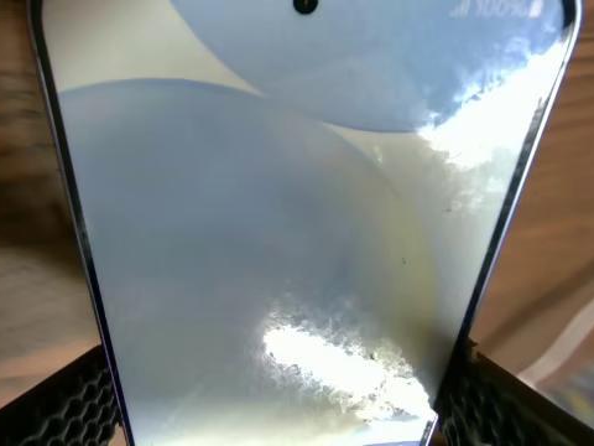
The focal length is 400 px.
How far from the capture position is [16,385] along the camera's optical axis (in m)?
0.107

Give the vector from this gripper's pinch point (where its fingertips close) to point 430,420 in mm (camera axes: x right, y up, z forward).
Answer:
(40, -12, 1)

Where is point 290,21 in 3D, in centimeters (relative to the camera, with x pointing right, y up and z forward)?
(-0.1, 2.9, 5.8)

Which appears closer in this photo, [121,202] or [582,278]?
[121,202]

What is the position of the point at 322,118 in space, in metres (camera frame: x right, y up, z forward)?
(0.004, 0.017, 0.064)

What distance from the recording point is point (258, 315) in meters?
0.078

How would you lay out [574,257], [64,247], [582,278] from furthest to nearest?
1. [582,278]
2. [574,257]
3. [64,247]

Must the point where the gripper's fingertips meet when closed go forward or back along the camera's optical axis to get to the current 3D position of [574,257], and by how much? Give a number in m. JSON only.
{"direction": "forward", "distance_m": 0.193}

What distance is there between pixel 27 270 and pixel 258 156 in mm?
63

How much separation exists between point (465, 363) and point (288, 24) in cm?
7.6

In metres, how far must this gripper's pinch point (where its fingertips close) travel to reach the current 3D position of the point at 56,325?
0.056

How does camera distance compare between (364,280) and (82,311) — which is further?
(82,311)

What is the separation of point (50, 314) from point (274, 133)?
7.8cm

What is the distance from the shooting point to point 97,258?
0.070m

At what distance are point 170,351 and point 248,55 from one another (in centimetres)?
5.8

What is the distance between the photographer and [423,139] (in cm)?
6.8

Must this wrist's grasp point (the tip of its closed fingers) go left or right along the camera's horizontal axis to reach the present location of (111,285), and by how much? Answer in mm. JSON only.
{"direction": "left", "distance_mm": 26}

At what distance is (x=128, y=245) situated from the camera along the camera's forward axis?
7.0 cm

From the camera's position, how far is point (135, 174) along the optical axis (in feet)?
0.212

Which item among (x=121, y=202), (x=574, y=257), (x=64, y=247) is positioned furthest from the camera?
(x=574, y=257)

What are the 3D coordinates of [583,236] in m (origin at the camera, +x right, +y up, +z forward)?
(0.180, -0.008, 0.267)

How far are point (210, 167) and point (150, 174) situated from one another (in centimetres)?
1.0

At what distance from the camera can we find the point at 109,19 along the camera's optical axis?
5.5cm

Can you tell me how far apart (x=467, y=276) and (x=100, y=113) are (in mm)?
72

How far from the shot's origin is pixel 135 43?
57 millimetres

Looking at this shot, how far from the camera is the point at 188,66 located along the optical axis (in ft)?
0.193

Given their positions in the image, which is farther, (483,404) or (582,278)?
(582,278)
